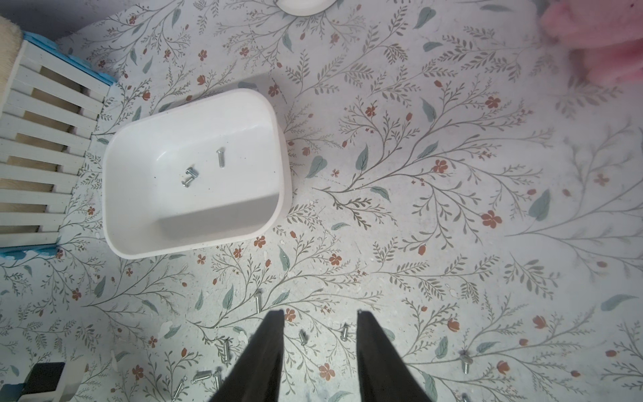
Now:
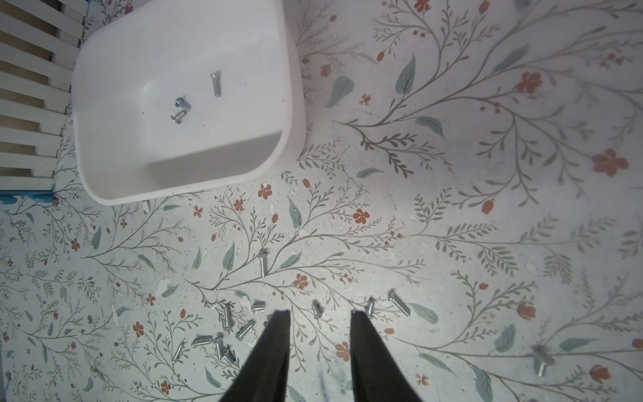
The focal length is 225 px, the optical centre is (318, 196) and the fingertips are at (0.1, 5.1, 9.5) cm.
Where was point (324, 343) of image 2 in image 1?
[309, 367]
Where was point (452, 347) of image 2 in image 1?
[406, 358]
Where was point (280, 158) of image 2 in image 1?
[277, 218]
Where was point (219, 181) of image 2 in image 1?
[230, 239]
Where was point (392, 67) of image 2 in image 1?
[353, 152]
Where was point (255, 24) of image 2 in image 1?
[253, 117]
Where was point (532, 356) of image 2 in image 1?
[460, 359]
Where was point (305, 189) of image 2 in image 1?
[292, 239]
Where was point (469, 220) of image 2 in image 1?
[410, 260]
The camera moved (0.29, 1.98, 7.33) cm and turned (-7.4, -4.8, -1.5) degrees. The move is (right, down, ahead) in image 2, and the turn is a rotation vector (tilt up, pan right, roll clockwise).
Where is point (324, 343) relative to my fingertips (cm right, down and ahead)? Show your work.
In image 1: (309, 367)
Lens distortion: small, but non-square pixels can throw off triangulation
Depth by eye ≈ 22.5 cm
Right of the camera ≈ 0.6 cm
Down from the camera ≈ 13.7 cm
Offset = (right, down, depth) - fingertips = (0.6, 13.7, 22.5) - (0.1, 5.1, 9.5) = (0.5, 8.6, 13.0) cm
Between the fingers? no
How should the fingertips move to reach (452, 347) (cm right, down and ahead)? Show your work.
In image 1: (406, 358)
Lens distortion: small
Corrected for the turn = (406, 358) rotated by (7.4, 4.8, 1.5) degrees = (417, 324)
Disparity in x = 417 - 452 = -35 px
Pixels from centre = 417 - 318 = 99 px
Depth = (focal length · move right - pixels from centre · move ahead) / disparity = (225 · 0.29 - 99 · 7.33) / (-35) = (65.25 - 725.67) / (-35) = -660.42 / (-35) = 18.9 cm
Right of the camera ≈ 11.3 cm
Down from the camera ≈ 11.8 cm
Offset = (right, down, depth) - fingertips = (11.3, 11.8, 18.9) - (0.1, 5.1, 9.5) = (11.2, 6.7, 9.4) cm
Between the fingers? no
